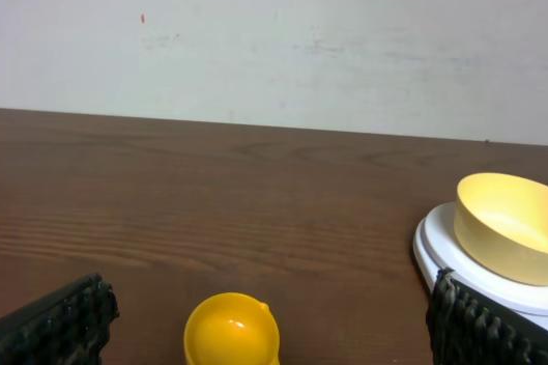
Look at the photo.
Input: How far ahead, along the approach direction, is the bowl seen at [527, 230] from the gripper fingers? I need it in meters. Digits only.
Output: 0.204
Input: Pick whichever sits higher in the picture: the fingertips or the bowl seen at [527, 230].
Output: the bowl seen at [527, 230]
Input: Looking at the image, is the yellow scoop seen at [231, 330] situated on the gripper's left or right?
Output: left
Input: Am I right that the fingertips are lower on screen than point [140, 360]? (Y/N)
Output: N
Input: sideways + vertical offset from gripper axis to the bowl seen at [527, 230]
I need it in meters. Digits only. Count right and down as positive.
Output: 0.252, 0.120
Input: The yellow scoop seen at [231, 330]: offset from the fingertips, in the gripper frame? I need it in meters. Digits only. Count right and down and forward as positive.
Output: -0.031, 0.138, 0.103
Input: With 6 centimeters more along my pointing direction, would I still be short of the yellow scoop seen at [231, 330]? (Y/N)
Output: Y
